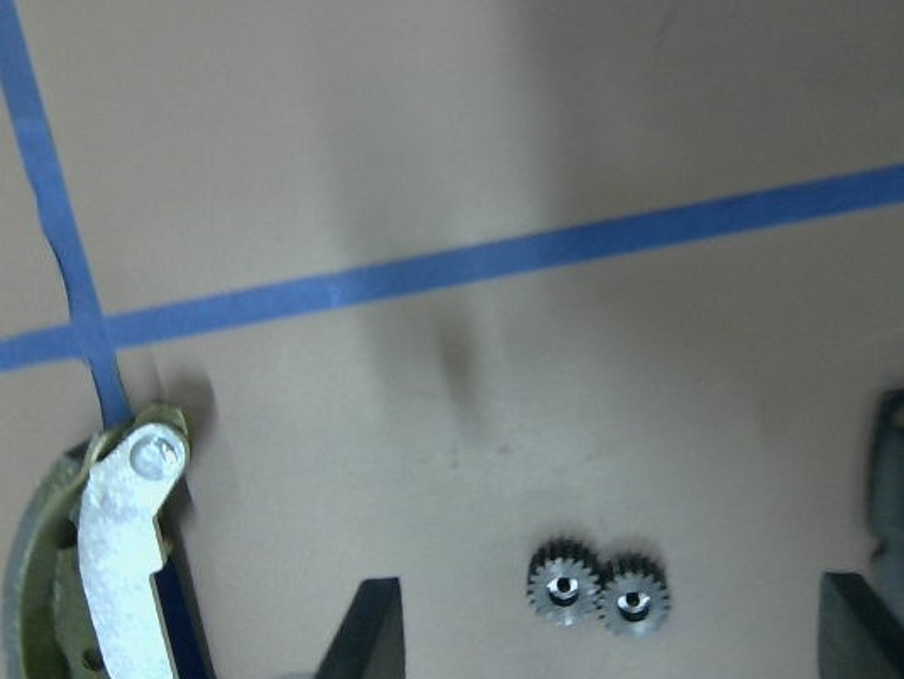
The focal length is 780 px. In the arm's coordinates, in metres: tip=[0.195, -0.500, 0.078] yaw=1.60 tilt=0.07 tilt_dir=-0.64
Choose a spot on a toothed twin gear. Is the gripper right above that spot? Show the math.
Toothed twin gear: at (589, 590)
Spot straight below the gripper: (600, 486)
Error right in the picture ≈ -0.003 m
Error up in the picture ≈ -0.029 m
Picture right, in the arm's axes = (cos(yaw), sin(yaw)) = (cos(1.60), sin(1.60)) = (-0.029, 1.000)
Picture up, in the arm's axes = (-sin(yaw), cos(yaw)) = (-1.000, -0.029)
Move = error right × picture right + error up × picture up = -0.003 × (-0.029, 1.000) + (-0.029) × (-1.000, -0.029) = (0.029, -0.002) m
New position = tip + move = (0.195, -0.500) + (0.029, -0.002) = (0.224, -0.502) m
Distance to move = √(0.029² + (-0.002)²) = 0.029 m
Lined up (within 0.02 m)? 0.029 ≥ 0.02, so no
